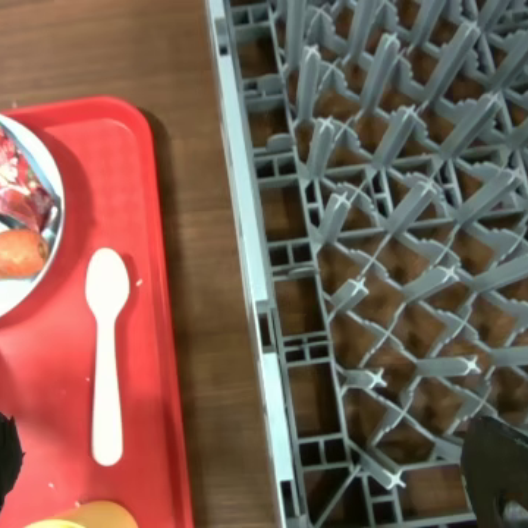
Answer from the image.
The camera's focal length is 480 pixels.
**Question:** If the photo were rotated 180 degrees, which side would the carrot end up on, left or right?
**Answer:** right

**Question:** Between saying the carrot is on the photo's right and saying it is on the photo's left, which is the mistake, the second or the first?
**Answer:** the first

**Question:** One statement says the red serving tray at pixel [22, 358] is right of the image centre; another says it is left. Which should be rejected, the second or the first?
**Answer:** the first

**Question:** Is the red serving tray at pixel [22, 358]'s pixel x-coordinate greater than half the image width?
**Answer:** no

